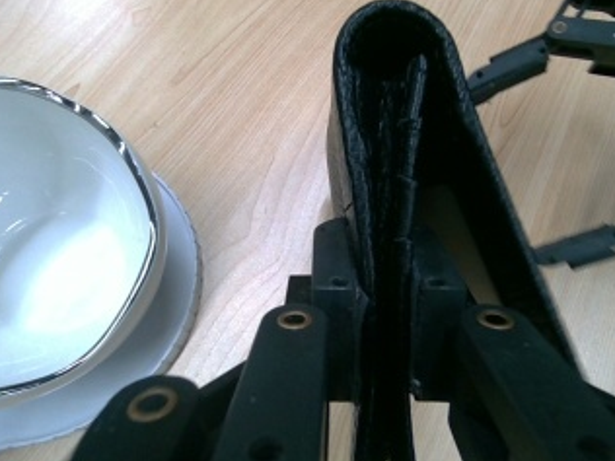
Pick the farther one: the spot at (86, 271) or the spot at (347, 388). Answer in JSON.
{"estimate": "spot at (86, 271)"}
Which one is farther, camera-wise: the white silver-rimmed bowl at (22, 238) or the spot at (300, 154)? Answer in JSON.
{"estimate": "spot at (300, 154)"}
The spot at (600, 199) is how far from the camera in inches? Answer in JSON.
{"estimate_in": 11.6}
Farther one, the spot at (370, 413) or the spot at (127, 325)? Answer in JSON.
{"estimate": "spot at (127, 325)"}
Could you estimate how far the spot at (425, 368) is from the camera in inches? Answer in JSON.
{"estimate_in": 3.1}
What is the direct line distance between the white silver-rimmed bowl at (22, 238) and the spot at (300, 154) in inches? Answer in JSON.
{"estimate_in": 6.7}
